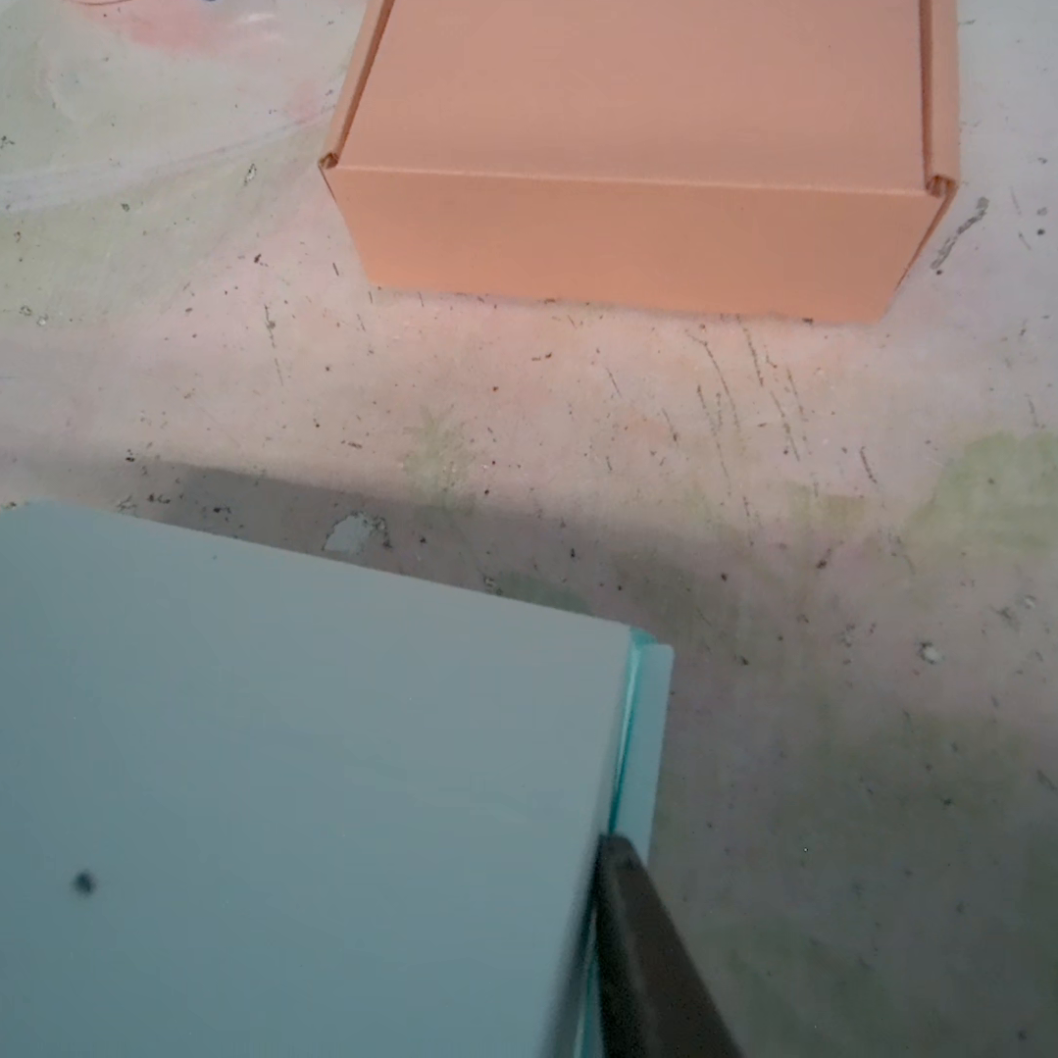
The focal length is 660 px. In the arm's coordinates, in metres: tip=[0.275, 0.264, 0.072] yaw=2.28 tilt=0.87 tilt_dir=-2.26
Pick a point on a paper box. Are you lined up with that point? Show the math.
Paper box: pixel (71, 747)
Spot straight below the gripper: (510, 876)
Gap right in the image ≈ -0.066 m
Gap up in the image ≈ 0.017 m
Image right, in the arm's axes = (cos(yaw), sin(yaw)) = (cos(2.28), sin(2.28)) = (-0.651, 0.759)
Image up, in the arm's axes = (-sin(yaw), cos(yaw)) = (-0.759, -0.651)
Move = gap right × image right + gap up × image up = -0.066 × (-0.651, 0.759) + 0.017 × (-0.759, -0.651) = (0.030, -0.061) m
Target = tip + move = (0.275, 0.264) + (0.030, -0.061) = (0.305, 0.203) m
Distance to move = √(0.030² + (-0.061)²) = 0.068 m
Lined up (within 0.02 m)? 0.068 ≥ 0.02, so no
